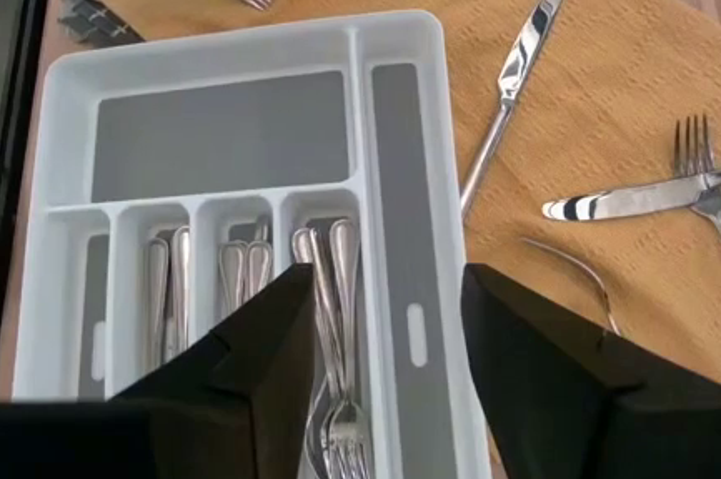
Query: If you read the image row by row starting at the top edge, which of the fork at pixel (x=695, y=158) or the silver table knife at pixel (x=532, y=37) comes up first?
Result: the silver table knife
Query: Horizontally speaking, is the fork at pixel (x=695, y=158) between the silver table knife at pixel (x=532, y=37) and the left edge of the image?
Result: no
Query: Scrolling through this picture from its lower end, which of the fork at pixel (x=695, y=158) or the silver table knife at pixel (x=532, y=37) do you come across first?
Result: the fork
